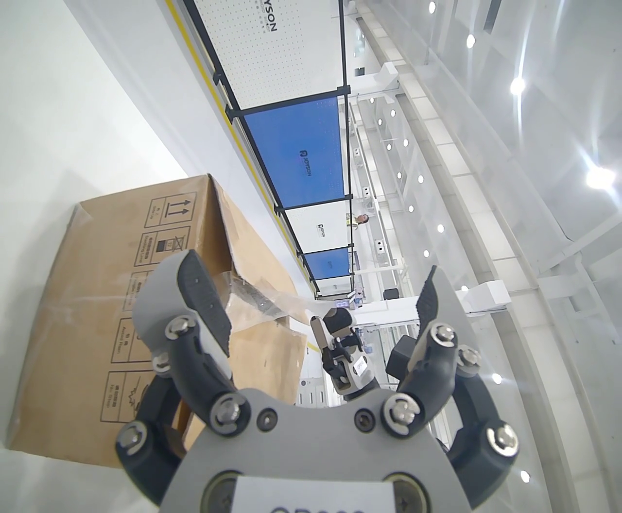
The camera sees the spot at pixel 344,166 at a depth of 9.5ft.
The distance separating the spot at pixel 520,52 and the spot at pixel 529,277 is roughly 13.5ft.
distance from the spot at pixel 146,232 to the spot at pixel 312,204 is roughly 11.0ft
From the camera, the spot at pixel 520,52 is more distant than the spot at pixel 218,174 by 5.4ft.
